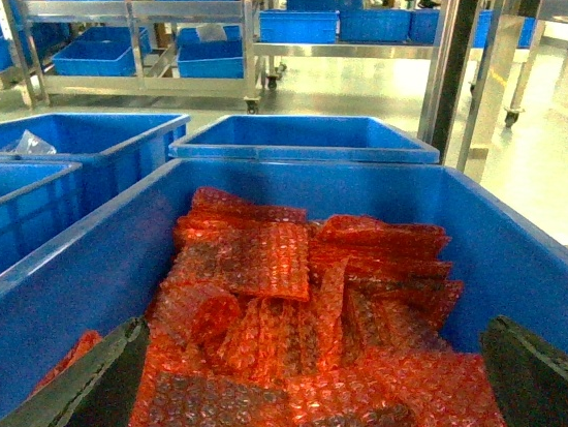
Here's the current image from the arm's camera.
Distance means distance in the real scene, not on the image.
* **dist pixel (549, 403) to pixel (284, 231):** 37.8 centimetres
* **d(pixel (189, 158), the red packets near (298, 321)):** 27.2 centimetres
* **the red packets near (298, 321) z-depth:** 35.5 centimetres
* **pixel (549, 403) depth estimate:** 7.9 centimetres
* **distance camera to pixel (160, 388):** 23.4 centimetres
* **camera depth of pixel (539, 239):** 30.3 centimetres
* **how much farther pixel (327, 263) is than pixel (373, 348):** 10.6 centimetres
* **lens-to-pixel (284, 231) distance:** 45.3 centimetres
